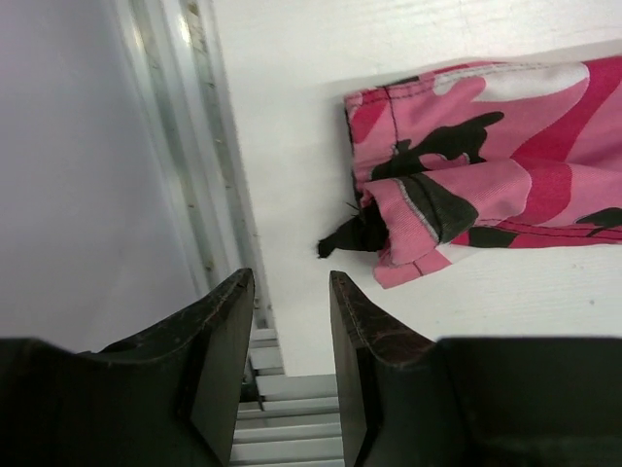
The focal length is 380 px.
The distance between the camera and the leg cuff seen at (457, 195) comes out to 0.186 meters.
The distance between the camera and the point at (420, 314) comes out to 0.261 meters.
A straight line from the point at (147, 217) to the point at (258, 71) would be 0.102 meters long.
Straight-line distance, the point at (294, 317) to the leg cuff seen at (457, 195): 0.138 meters.
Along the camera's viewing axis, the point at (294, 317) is 0.267 meters out.
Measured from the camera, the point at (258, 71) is 0.198 meters away.
